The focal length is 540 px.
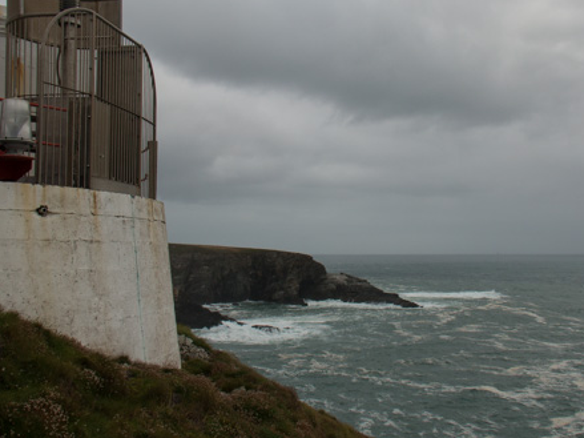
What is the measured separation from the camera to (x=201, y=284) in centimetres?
8039

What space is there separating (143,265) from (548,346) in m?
45.6

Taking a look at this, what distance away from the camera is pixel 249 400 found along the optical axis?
10.2 m

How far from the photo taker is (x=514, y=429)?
1024 inches

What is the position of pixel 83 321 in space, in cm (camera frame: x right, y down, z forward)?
(-308, 151, 825)

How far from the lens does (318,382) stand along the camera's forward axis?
33.5 m

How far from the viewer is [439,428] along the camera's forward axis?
2600cm

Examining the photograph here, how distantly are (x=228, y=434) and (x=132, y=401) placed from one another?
1585 mm

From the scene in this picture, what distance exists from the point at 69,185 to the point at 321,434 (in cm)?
706

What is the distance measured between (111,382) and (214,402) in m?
1.95

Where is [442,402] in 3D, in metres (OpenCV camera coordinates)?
(8.50, 10.31, 30.08)

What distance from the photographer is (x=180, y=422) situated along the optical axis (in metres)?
7.67

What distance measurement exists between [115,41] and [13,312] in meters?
5.10

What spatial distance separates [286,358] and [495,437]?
1873 cm

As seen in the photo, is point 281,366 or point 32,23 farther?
point 281,366

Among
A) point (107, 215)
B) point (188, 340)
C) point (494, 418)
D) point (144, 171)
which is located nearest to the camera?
point (107, 215)

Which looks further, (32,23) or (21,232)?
(32,23)

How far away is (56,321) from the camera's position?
795cm

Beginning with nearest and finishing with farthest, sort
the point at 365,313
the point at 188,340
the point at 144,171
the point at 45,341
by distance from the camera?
the point at 45,341 → the point at 144,171 → the point at 188,340 → the point at 365,313

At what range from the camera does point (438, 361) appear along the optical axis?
40.4 meters

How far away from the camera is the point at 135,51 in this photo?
10.0m

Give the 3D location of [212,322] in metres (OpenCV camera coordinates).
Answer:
(-8.30, 10.89, 57.66)

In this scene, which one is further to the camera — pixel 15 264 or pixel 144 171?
pixel 144 171
